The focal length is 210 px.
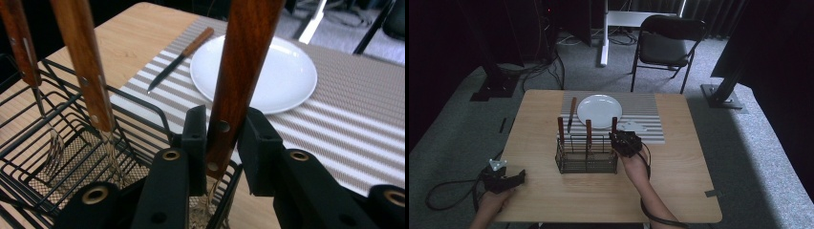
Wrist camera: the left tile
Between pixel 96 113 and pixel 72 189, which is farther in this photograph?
pixel 72 189

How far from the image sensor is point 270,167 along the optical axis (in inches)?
2.92

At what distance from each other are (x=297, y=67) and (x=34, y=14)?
1.238 metres

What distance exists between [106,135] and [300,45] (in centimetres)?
39.8

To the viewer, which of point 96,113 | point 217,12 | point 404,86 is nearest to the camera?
point 96,113

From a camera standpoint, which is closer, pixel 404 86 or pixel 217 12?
pixel 404 86

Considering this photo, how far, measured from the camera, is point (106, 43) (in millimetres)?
433

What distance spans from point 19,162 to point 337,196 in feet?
1.131

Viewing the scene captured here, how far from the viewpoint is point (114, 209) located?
0.053 meters

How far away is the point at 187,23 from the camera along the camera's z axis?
47.3cm

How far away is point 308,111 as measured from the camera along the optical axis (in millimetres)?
299

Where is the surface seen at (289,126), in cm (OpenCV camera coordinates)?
(12.1, 1.7, 28.5)

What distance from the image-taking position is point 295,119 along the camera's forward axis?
292 mm

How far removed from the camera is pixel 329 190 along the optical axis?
5.4 cm

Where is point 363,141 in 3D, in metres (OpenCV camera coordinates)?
(0.208, 0.036, 0.266)

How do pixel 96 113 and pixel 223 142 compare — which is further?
pixel 96 113

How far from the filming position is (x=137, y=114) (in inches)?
12.15

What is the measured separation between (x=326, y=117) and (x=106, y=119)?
0.288 meters

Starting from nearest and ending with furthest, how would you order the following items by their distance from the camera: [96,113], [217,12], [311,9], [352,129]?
[96,113] → [352,129] → [217,12] → [311,9]

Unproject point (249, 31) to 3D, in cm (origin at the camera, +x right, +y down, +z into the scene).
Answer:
(1.5, -2.6, 6.4)

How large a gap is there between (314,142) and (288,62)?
0.159 meters

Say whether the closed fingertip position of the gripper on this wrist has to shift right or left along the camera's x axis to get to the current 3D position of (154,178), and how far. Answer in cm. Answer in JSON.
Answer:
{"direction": "left", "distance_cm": 2.2}

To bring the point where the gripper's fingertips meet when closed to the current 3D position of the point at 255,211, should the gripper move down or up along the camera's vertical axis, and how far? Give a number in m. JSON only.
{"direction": "down", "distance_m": 0.096}

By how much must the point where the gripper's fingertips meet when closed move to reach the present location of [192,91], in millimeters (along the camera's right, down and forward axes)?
(-24, -44, 222)

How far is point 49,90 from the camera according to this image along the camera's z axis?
1.204 feet

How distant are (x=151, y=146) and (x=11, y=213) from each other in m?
0.165

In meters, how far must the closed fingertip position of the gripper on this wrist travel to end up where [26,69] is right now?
0.165
